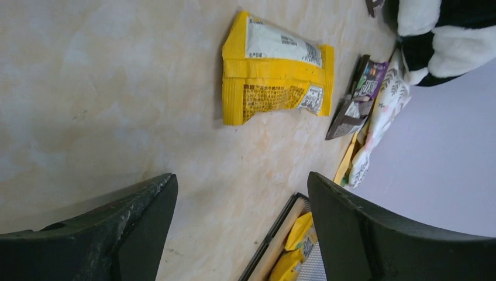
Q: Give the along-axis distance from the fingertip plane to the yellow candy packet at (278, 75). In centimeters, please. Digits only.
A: 5.3
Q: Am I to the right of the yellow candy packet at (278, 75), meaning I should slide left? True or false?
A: false
